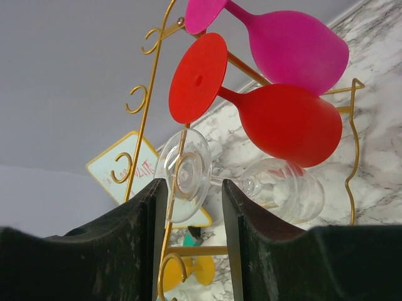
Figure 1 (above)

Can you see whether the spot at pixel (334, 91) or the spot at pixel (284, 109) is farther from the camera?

Probably the spot at pixel (334, 91).

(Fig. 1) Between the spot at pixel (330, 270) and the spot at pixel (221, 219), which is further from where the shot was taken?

The spot at pixel (221, 219).

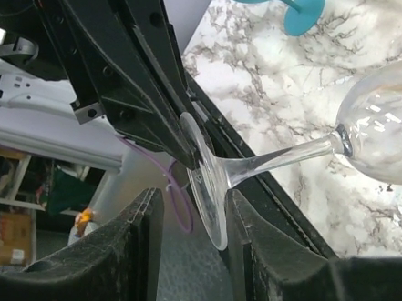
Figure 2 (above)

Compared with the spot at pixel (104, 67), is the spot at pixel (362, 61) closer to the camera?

No

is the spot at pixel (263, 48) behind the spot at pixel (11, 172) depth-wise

No

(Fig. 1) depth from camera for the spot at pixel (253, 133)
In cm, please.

Estimated at 24.8 cm.

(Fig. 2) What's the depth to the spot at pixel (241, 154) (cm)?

About 57.0 cm from the camera.

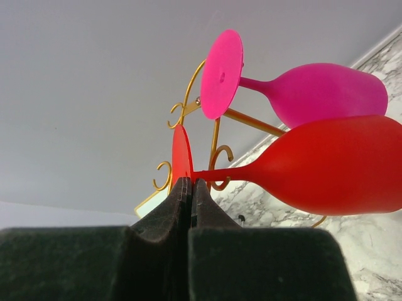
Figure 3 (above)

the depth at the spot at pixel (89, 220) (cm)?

Approximately 101.3 cm.

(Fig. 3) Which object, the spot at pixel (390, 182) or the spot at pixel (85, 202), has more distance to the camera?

The spot at pixel (85, 202) is the farther one.

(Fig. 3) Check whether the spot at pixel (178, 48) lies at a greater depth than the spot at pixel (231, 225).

Yes

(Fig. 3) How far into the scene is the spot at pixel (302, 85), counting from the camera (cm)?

Somewhere near 22.2 cm.

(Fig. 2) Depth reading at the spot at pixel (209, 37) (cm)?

It's roughly 75.0 cm from the lens.

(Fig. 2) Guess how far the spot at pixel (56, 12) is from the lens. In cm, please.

It's 19.2 cm away.

